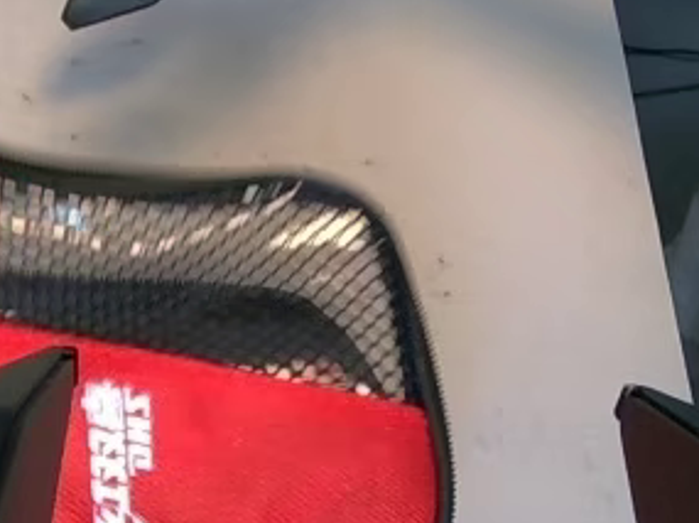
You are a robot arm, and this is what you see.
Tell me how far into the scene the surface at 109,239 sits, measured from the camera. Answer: about 10.8 inches
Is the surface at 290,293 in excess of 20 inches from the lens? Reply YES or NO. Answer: NO
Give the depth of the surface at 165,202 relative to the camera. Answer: about 11.2 inches
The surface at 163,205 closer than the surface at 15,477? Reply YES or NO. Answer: NO
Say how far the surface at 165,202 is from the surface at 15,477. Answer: about 7.7 inches
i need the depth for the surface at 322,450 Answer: about 9.3 inches
